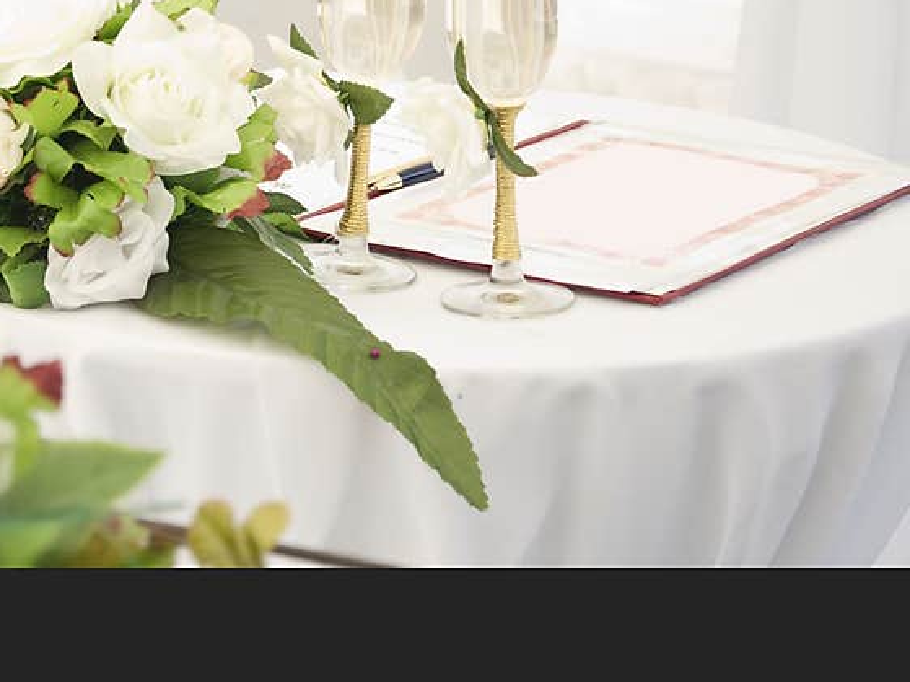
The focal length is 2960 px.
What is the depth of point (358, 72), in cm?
150.9
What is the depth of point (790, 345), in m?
1.438
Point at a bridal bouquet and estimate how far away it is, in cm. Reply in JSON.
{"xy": [114, 178], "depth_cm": 144.6}
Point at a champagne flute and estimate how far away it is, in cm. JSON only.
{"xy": [502, 39], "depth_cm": 144.0}
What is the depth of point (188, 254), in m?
1.511
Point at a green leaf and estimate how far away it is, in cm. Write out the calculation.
Location: (316, 334)
Edges: (170, 236), (485, 490)
Span in pixels = √((485 − 170)² + (490 − 236)²) = 405 px
Real span ≈ 19.6 cm
Depth = focal length × real span / span in pixels = 2960 × 19.6 / 405 = 143.2 cm
